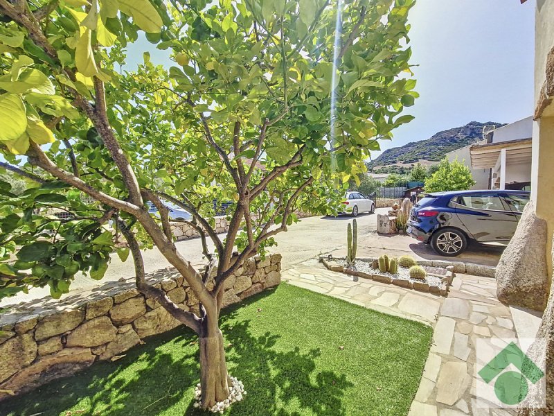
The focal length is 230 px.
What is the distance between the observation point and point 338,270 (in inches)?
219

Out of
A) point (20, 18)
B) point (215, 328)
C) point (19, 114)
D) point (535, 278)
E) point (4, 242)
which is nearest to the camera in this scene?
point (19, 114)

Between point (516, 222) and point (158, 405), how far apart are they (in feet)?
27.4

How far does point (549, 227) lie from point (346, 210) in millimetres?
2745

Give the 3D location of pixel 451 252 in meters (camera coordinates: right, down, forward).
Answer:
(4.92, 1.24, 6.52)

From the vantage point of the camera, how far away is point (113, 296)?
2.74 m

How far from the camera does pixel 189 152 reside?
2139 mm

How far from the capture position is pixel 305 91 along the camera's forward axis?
101cm

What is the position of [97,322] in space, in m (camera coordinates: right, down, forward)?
(-2.04, 1.30, 2.62)

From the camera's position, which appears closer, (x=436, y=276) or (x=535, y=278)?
(x=535, y=278)

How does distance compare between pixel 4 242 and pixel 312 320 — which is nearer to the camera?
pixel 4 242

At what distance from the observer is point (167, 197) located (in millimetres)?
1792

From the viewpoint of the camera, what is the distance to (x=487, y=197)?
21.4 ft

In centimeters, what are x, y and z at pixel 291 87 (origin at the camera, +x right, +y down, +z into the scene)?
(7, -54, 104)

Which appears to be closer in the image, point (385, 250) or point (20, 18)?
point (20, 18)

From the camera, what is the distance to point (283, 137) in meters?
1.39

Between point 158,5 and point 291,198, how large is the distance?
1494 millimetres

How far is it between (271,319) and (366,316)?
1.44 metres

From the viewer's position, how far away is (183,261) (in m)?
1.71

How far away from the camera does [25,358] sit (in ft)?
7.26

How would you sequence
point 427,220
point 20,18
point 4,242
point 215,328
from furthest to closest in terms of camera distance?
point 427,220 > point 215,328 > point 4,242 > point 20,18

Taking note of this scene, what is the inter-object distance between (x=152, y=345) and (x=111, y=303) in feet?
2.42

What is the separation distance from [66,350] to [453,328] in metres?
4.64
